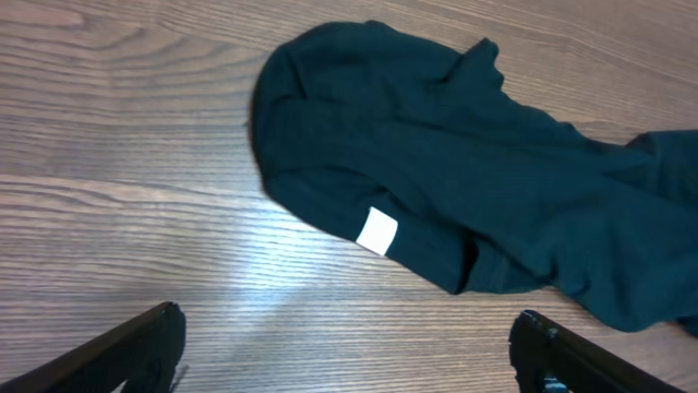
Does the white label span less than 1 cm in width? Yes or no?
Answer: No
To put the white label where the black garment at pixel (531, 206) is, should it go right or left in the photo?
Answer: right
